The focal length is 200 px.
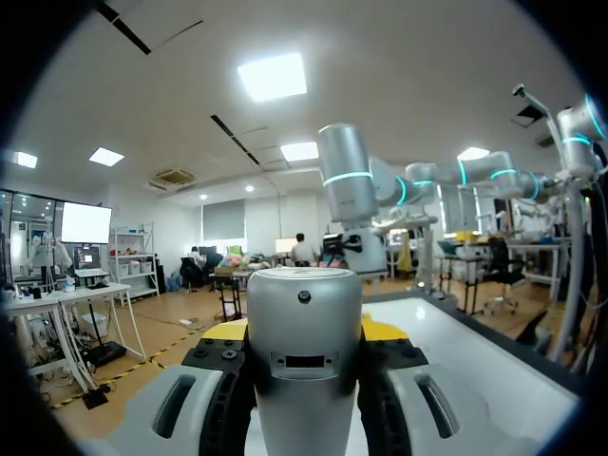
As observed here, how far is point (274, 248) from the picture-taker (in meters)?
5.019

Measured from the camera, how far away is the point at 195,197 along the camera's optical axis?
15.253 feet

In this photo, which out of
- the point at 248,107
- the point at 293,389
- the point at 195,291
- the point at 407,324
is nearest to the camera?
the point at 293,389

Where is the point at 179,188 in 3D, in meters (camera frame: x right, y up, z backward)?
(-3.254, 1.173, -4.204)

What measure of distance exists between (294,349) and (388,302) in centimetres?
75.8

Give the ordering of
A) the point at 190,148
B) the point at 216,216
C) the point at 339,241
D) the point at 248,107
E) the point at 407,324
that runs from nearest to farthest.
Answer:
the point at 339,241, the point at 407,324, the point at 248,107, the point at 190,148, the point at 216,216

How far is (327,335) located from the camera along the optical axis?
2.76 inches

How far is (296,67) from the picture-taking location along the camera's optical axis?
1363 mm

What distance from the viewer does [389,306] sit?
2.199ft

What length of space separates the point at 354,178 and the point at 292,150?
3.217m

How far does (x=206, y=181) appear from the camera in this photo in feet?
13.648

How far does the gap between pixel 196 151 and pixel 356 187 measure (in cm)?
330.6

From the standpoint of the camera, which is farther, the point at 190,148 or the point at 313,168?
the point at 313,168

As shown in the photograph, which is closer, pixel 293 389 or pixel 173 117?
pixel 293 389

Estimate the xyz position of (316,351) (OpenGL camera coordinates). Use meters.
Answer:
(0.003, -0.045, -0.069)

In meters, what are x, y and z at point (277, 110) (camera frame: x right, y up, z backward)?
(-0.379, 1.531, -2.113)

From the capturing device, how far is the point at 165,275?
419.8 centimetres

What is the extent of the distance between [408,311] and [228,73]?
223.7cm

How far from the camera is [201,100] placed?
5.283ft

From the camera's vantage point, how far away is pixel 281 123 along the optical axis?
7.887 ft

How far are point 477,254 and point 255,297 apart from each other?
2.601m

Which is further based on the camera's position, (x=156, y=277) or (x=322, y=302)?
(x=156, y=277)

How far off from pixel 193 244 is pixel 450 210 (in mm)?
7151
